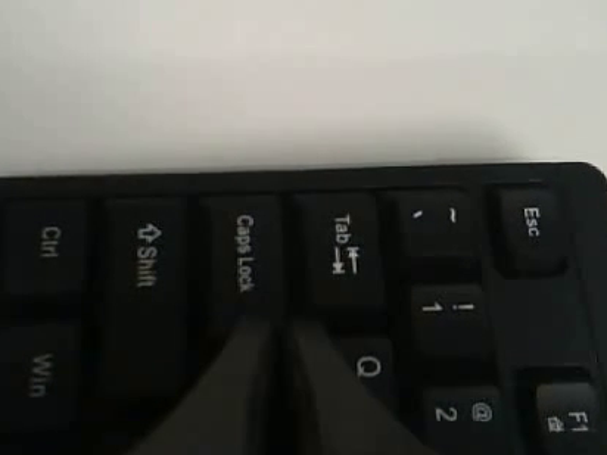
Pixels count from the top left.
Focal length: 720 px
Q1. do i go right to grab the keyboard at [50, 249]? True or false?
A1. false

